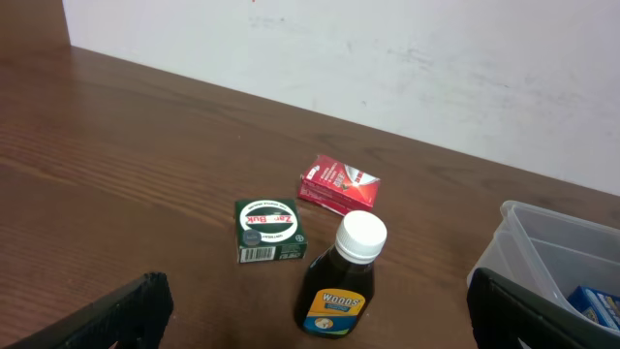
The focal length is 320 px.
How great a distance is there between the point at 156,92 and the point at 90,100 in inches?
3.85

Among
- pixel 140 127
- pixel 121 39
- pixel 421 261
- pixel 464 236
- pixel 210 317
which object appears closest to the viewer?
pixel 210 317

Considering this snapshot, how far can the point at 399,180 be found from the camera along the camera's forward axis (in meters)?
0.47

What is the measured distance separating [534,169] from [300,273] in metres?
0.54

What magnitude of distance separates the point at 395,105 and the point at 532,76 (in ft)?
0.71

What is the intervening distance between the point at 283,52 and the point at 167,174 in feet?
0.99

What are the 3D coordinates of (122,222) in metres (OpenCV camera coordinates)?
(-0.180, 0.045, 0.296)

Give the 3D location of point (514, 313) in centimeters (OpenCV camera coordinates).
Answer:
(4.8, 3.3, 7.4)

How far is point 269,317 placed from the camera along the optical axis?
0.25 metres

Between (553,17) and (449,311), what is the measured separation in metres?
0.45

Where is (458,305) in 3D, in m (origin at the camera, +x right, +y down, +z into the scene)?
(0.143, 0.127, 0.305)

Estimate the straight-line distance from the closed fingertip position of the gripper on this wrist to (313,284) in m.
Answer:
0.13

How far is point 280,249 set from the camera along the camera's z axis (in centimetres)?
29.1

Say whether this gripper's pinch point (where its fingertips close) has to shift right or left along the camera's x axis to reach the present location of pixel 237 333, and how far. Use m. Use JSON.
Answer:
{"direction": "left", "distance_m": 0.056}

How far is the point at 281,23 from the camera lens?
51.8 centimetres

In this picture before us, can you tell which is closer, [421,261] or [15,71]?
[421,261]

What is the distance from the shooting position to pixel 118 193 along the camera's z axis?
1.066 feet

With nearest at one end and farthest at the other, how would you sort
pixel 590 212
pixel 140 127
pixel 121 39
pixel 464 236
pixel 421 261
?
pixel 421 261, pixel 464 236, pixel 140 127, pixel 590 212, pixel 121 39

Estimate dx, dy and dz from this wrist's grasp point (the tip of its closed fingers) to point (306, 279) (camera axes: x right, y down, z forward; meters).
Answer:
(-0.003, 0.042, 0.134)

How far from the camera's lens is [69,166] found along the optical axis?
341 mm

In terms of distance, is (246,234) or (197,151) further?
(197,151)

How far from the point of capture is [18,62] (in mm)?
507

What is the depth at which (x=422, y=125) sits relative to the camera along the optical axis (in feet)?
1.90

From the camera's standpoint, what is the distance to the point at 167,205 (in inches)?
12.89

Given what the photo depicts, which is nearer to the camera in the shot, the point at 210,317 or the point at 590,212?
the point at 210,317

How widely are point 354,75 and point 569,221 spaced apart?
374mm

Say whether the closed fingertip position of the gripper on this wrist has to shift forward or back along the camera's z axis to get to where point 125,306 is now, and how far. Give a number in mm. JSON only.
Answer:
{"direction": "back", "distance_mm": 22}
